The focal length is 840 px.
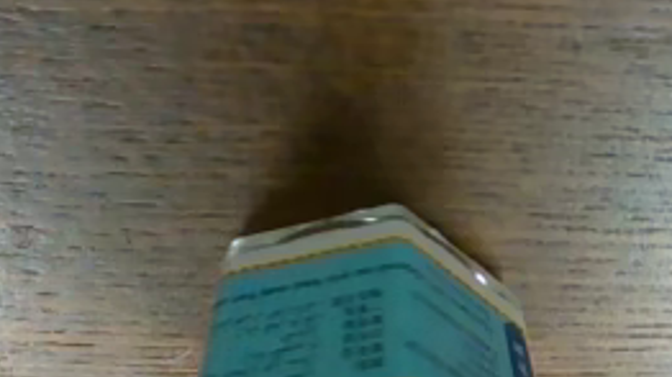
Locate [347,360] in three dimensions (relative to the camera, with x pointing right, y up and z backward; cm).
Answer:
(0.1, -1.7, -8.2)

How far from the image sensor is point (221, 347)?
9.0 cm

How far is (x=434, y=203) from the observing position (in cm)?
10.6

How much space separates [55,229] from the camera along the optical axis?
0.365 feet

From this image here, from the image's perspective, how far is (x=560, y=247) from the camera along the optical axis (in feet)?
0.36

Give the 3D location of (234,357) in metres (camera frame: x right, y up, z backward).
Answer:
(-0.010, -0.017, -0.087)

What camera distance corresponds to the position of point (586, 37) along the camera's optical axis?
0.09 meters

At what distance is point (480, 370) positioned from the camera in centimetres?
8.6

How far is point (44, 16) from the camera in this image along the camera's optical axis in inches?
3.70

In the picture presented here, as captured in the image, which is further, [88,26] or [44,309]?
[44,309]

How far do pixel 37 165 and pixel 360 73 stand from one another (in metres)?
0.04

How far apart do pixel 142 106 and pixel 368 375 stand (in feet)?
0.14

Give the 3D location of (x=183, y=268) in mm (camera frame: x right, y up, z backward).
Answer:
(-21, -11, -114)

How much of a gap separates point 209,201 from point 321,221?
15mm

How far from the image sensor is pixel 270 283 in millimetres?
95

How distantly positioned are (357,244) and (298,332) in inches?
0.60

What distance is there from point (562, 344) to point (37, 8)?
0.08 meters

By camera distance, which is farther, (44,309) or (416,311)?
(44,309)

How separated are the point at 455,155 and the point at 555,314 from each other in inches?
1.22

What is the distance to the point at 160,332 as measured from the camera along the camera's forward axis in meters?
0.12

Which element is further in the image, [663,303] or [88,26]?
[663,303]
